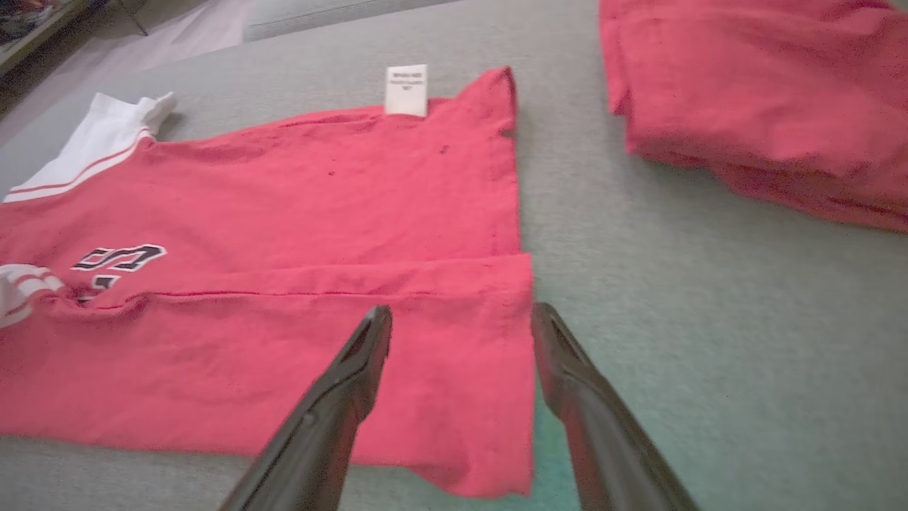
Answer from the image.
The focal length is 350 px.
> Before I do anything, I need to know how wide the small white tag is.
2.8 centimeters.
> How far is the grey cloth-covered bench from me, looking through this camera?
14.9 centimeters.
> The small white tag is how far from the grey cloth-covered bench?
20.2 centimeters.
